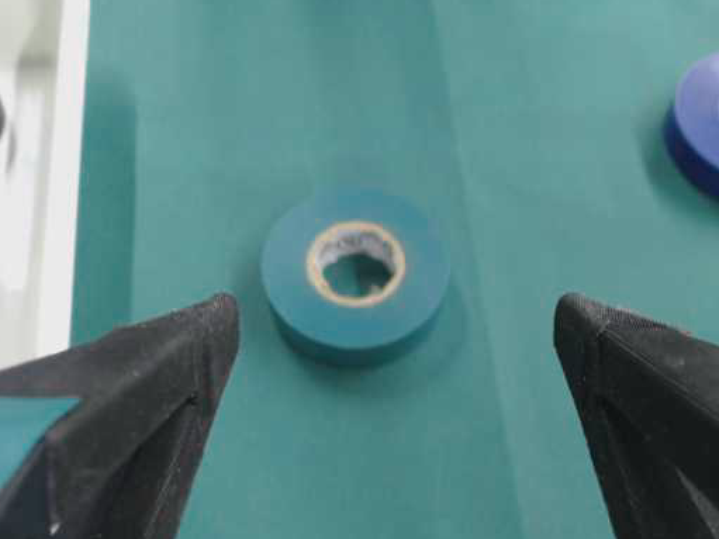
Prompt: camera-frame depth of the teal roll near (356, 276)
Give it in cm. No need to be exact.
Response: 36 centimeters

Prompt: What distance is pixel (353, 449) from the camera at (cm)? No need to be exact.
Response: 32 centimeters

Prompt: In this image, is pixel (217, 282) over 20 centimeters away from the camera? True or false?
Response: True

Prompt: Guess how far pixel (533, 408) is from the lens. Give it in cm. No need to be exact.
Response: 33 centimeters

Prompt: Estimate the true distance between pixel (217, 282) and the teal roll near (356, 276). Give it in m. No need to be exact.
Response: 0.05 meters

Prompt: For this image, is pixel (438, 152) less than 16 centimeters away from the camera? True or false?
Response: False

